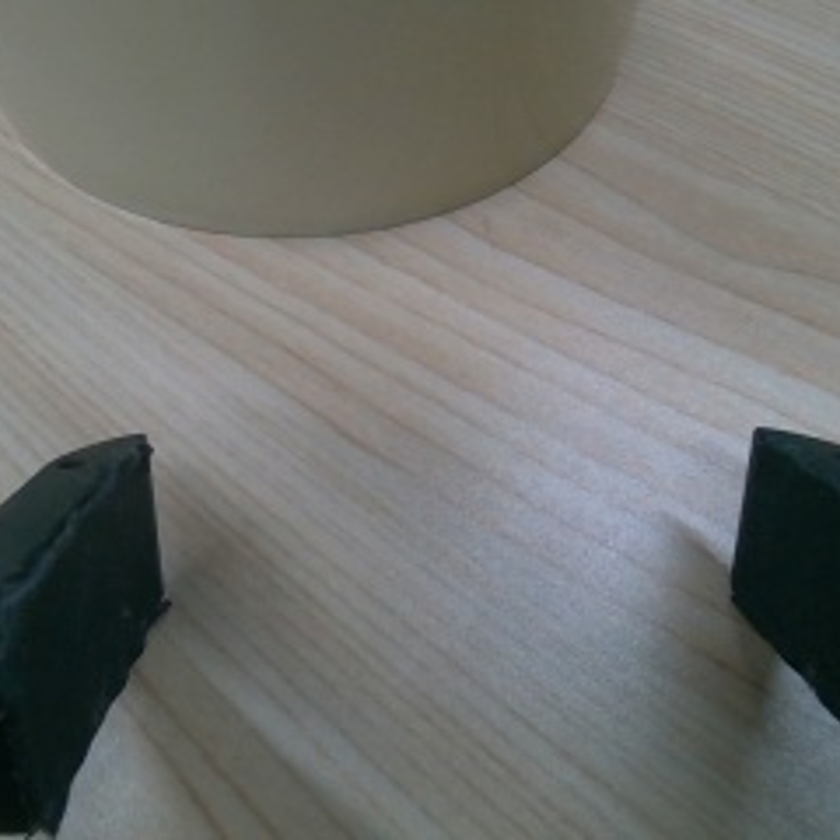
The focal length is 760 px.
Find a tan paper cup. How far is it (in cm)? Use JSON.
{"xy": [267, 117], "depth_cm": 11.2}
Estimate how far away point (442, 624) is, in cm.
10.0
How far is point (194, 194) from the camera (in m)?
0.13
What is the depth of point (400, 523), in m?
0.11
